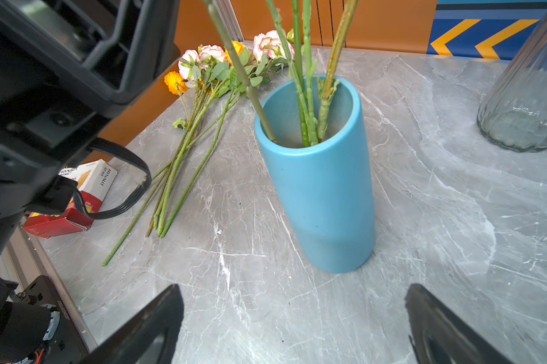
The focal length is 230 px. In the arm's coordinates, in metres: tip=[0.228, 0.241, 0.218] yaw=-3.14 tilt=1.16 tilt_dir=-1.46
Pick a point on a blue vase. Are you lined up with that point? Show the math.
Blue vase: at (320, 176)
Going straight down, the gripper lands at: (338, 335)
Error right in the picture ≈ 0.015 m, ignoring height (the point only appears left of the landing spot because of the viewpoint)
Error up in the picture ≈ 0.063 m
Picture right, in the arm's axes = (cos(yaw), sin(yaw)) = (cos(-3.14), sin(-3.14)) = (-1.000, -0.002)
Picture up, in the arm's axes = (-sin(yaw), cos(yaw)) = (0.002, -1.000)
Move = error right × picture right + error up × picture up = 0.015 × (-1.000, -0.002) + 0.063 × (0.002, -1.000) = (-0.015, -0.063) m
New position = tip + move = (0.228, 0.241) + (-0.015, -0.063) = (0.213, 0.178) m
Length of the move = √((-0.015)² + (-0.063)²) = 0.065 m
Lined up (within 0.02 m)? 0.065 ≥ 0.02, so no
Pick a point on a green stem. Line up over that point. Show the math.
Green stem: at (323, 128)
Going straight down, the gripper lands at: (338, 335)
Error right in the picture ≈ 0.020 m, ignoring height (the point only appears left of the landing spot because of the viewpoint)
Error up in the picture ≈ 0.111 m
Picture right, in the arm's axes = (cos(yaw), sin(yaw)) = (cos(-3.14), sin(-3.14)) = (-1.000, -0.002)
Picture up, in the arm's axes = (-sin(yaw), cos(yaw)) = (0.002, -1.000)
Move = error right × picture right + error up × picture up = 0.020 × (-1.000, -0.002) + 0.111 × (0.002, -1.000) = (-0.020, -0.111) m
New position = tip + move = (0.228, 0.241) + (-0.020, -0.111) = (0.208, 0.130) m
Length of the move = √((-0.020)² + (-0.111)²) = 0.113 m
Lined up before the move (within 0.02 m)? 0.113 ≥ 0.02, so no
